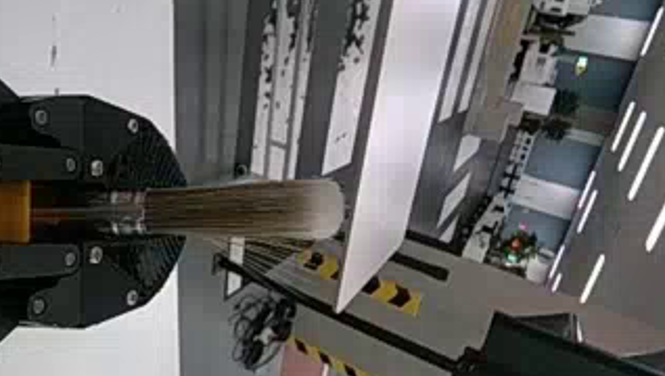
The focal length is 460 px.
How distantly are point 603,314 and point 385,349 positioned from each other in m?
1.310

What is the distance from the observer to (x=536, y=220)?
13376 mm

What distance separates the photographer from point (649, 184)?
22.263ft

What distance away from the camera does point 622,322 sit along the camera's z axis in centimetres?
260.3

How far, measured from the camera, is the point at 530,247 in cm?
1090.4

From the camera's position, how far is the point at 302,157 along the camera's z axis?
2483mm

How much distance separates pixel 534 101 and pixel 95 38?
10.785 metres

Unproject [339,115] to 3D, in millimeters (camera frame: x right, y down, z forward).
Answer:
(43, -430, 2749)

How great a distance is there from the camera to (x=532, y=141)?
13117mm

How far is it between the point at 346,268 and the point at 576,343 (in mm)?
904

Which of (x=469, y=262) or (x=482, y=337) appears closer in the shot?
(x=482, y=337)

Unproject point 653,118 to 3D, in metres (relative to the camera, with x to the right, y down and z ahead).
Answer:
(5.704, -1.243, 8.113)

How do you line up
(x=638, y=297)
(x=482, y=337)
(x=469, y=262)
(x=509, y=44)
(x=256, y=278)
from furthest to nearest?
(x=509, y=44) > (x=638, y=297) > (x=469, y=262) > (x=482, y=337) > (x=256, y=278)

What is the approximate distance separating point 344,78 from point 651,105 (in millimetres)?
8658

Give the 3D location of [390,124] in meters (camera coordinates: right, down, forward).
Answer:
(0.157, -0.174, 1.257)

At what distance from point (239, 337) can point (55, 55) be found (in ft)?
7.570

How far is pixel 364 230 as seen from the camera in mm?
1345

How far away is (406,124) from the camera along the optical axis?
4.600 feet

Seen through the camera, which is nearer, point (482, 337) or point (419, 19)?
point (419, 19)

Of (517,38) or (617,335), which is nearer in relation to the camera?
(617,335)

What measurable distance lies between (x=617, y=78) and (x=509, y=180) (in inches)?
149.10

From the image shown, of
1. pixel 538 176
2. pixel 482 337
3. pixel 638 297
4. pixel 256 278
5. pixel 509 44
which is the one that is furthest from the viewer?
pixel 538 176

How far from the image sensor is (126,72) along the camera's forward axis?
46.3cm
